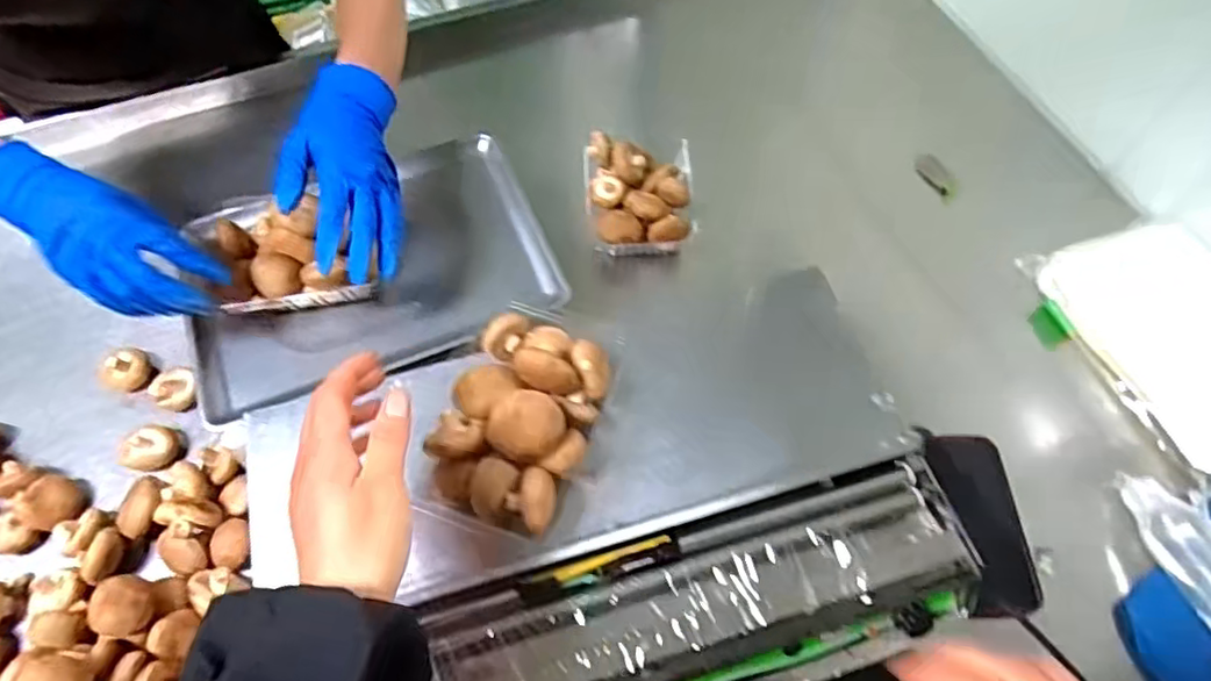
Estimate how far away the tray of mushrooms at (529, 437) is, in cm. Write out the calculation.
Edge pixels: (563, 329), (471, 518)
Physical size ≈ 15.1 cm
Apparent size = √((563 − 471)² + (518 − 329)²) = 210 px
Focal length ≈ 710 px
Distance from the camera = focal length × physical size ÷ apparent size = 710 × 15.1 ÷ 210 = 51.1 cm
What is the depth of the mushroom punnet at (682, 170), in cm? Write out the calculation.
Edge pixels: (681, 139), (681, 248)
Physical size ≈ 12.8 cm
Apparent size = 248 − 139 = 109 px
Distance from the camera = focal length × physical size ÷ apparent size = 710 × 12.8 ÷ 109 = 83.4 cm
